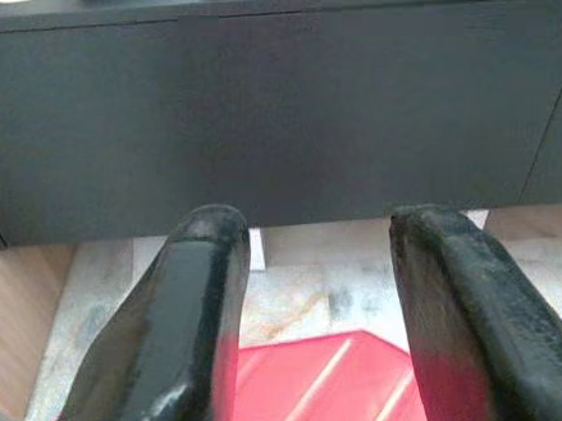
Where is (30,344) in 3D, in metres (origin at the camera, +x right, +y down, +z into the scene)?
(-0.391, 0.210, 0.816)

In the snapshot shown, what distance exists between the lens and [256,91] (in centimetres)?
58.6

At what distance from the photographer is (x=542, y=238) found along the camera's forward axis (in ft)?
3.343

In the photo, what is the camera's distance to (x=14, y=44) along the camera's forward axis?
0.546 m

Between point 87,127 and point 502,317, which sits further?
point 87,127

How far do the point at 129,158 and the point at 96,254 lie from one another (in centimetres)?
47.8

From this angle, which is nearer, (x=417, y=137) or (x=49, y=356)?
(x=417, y=137)

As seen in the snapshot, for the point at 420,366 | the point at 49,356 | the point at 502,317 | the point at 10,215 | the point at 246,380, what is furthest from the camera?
the point at 49,356

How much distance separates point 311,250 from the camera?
1.045 meters

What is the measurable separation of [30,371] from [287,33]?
645 millimetres

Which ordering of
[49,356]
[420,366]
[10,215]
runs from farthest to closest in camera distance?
1. [49,356]
2. [10,215]
3. [420,366]

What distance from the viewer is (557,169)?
26.60 inches

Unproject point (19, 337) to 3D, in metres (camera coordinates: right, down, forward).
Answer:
(-0.394, 0.191, 0.790)

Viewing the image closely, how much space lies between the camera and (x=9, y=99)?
0.582 metres

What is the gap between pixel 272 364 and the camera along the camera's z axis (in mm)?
374

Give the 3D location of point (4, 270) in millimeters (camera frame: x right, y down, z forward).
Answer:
(-402, 88, 763)

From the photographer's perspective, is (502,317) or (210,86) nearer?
(502,317)

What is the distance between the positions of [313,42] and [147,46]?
175mm

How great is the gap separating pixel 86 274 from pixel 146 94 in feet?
1.791

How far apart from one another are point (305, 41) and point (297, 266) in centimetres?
54.7

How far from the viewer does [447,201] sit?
0.706 meters

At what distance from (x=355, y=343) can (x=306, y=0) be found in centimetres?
34.7

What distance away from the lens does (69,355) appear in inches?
35.21
